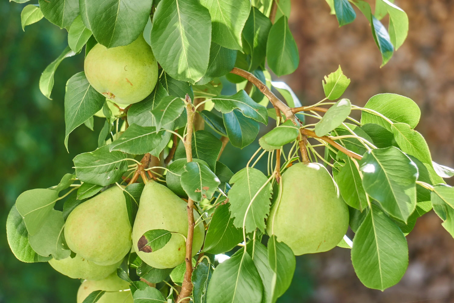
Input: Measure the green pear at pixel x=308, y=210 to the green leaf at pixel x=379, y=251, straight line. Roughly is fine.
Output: 7 centimeters
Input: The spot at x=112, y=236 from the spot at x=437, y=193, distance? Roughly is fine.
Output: 32 centimeters
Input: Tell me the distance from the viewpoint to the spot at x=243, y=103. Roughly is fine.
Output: 50 centimeters
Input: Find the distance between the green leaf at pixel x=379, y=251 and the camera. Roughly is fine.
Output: 47 centimeters
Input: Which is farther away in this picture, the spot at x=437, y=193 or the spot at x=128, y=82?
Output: The spot at x=128, y=82
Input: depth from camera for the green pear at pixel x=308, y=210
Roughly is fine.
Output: 48 centimeters
